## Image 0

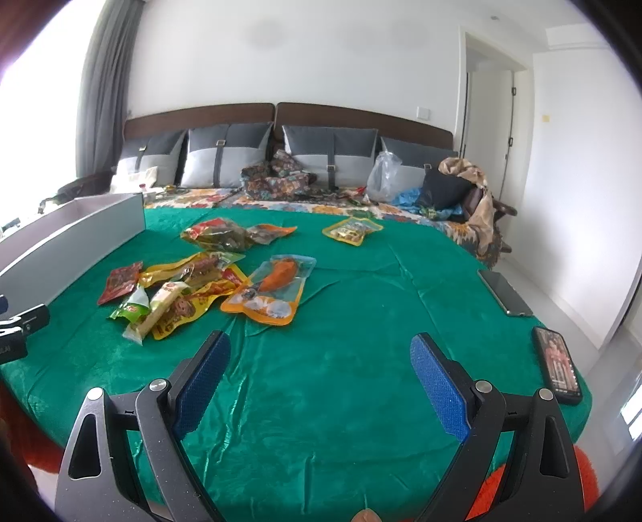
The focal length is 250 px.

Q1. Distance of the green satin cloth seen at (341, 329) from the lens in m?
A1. ~0.29 m

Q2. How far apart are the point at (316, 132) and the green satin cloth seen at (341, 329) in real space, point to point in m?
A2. ~1.39 m

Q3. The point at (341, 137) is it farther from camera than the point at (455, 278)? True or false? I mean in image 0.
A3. True

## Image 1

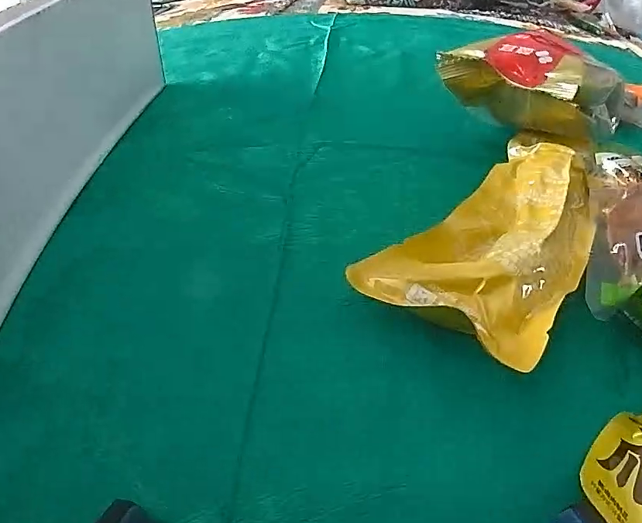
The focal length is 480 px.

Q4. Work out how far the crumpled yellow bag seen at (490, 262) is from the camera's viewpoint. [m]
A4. ~0.14 m

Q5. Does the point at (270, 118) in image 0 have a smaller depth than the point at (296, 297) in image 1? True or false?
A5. False

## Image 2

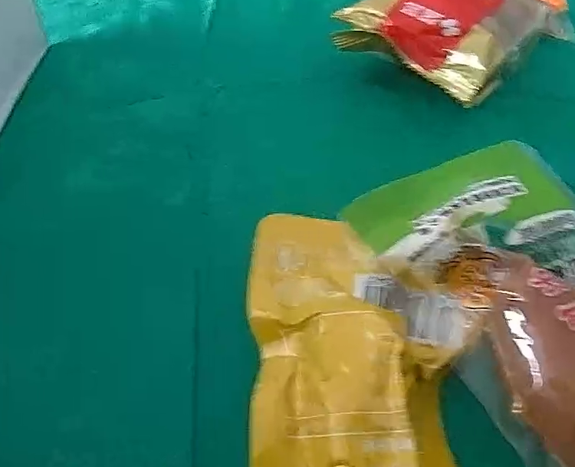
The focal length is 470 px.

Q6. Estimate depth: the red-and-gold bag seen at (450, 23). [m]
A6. ~0.19 m

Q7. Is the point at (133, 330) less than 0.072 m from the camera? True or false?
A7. False

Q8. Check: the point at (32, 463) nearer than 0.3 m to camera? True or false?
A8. True

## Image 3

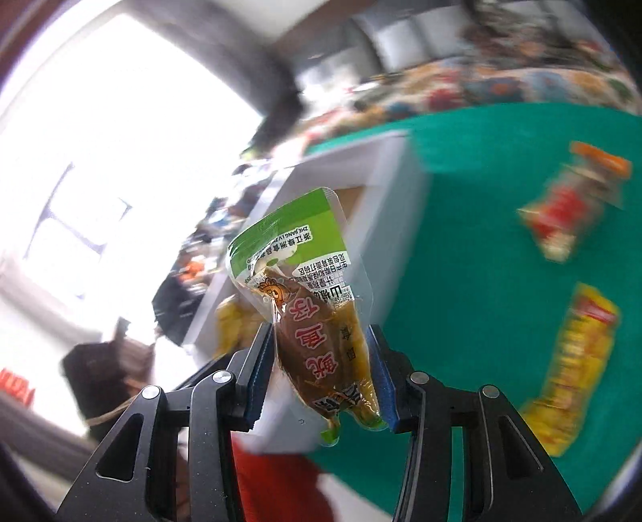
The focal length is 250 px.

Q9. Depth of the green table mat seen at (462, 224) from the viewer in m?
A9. ~0.31 m

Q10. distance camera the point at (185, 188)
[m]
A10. ~1.90 m

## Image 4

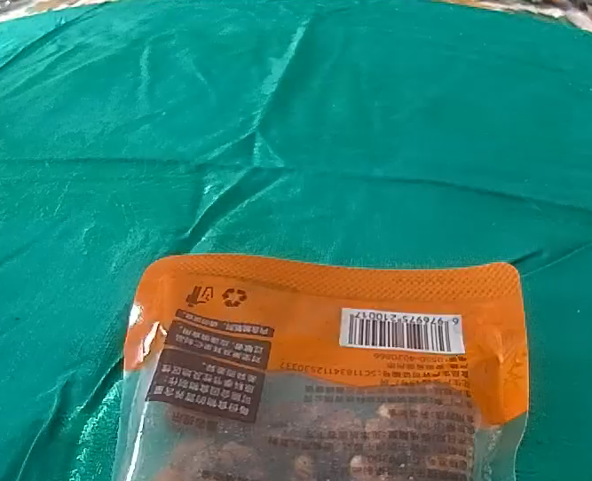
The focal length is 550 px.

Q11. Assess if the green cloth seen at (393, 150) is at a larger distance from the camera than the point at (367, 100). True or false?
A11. False

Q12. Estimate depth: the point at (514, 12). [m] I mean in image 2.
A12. ~0.20 m

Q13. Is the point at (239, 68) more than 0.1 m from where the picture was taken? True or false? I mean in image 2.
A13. True

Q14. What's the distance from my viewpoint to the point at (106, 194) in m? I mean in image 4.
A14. ~0.22 m

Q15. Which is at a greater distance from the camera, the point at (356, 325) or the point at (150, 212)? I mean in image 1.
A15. The point at (150, 212)

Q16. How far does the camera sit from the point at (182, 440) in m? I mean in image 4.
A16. ~0.10 m

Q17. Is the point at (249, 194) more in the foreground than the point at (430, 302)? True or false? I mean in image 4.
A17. False

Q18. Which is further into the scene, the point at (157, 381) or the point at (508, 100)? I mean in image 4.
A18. The point at (508, 100)

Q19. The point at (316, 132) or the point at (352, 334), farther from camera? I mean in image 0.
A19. The point at (316, 132)

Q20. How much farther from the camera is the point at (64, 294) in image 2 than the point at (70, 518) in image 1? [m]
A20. 0.05 m

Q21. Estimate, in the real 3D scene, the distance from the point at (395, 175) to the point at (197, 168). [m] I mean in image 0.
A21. ~1.19 m

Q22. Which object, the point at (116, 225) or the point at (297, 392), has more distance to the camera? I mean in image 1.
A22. The point at (116, 225)

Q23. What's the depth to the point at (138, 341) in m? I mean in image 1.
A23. ~0.15 m

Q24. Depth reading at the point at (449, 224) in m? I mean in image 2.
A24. ~0.13 m

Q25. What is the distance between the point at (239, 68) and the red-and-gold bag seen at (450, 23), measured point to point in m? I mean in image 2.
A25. ~0.11 m

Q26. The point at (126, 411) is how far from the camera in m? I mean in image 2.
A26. ~0.12 m

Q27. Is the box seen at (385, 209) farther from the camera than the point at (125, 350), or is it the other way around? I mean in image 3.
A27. The point at (125, 350)

